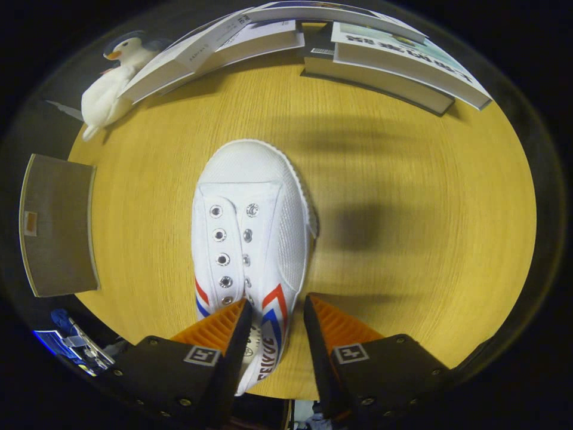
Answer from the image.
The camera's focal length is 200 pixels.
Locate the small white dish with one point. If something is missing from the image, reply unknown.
unknown
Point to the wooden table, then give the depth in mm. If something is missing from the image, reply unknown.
(427, 250), 145 mm
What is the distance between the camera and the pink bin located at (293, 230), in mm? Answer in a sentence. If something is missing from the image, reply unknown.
unknown
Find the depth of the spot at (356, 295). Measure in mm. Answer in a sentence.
I'd estimate 153 mm.
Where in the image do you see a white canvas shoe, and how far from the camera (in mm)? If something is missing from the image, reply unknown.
(251, 221), 132 mm
